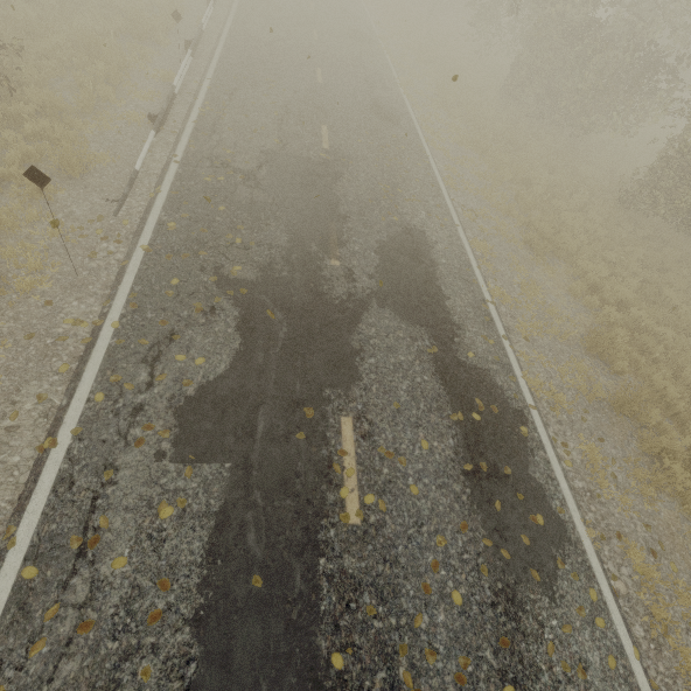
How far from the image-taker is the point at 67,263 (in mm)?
6480

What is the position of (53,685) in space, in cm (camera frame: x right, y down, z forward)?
(-265, 309, 333)

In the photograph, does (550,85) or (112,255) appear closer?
(112,255)

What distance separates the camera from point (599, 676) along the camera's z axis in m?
4.44

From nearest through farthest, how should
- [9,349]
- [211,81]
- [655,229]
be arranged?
1. [9,349]
2. [211,81]
3. [655,229]

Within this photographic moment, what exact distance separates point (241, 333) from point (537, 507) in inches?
211

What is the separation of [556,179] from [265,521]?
51.0 feet

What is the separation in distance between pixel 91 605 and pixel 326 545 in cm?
246

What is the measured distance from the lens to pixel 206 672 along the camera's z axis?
3582 millimetres

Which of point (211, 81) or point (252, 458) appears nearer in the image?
point (252, 458)

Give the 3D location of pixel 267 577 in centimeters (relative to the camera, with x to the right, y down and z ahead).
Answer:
(-88, 262, 417)

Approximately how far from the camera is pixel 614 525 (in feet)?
19.6

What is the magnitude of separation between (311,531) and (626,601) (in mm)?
4679

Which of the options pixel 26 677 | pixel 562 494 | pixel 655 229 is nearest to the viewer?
pixel 26 677

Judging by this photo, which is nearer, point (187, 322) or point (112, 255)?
point (187, 322)

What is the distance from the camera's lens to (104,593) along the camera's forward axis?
3.80 metres

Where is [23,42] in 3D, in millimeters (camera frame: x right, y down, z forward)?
(-8990, -8453, 10631)

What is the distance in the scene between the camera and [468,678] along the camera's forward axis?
405cm

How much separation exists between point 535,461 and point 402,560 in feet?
9.74

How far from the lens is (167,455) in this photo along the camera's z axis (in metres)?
4.75

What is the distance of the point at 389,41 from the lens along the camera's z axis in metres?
21.0

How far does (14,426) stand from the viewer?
15.5ft

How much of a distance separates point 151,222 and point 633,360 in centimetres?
1099
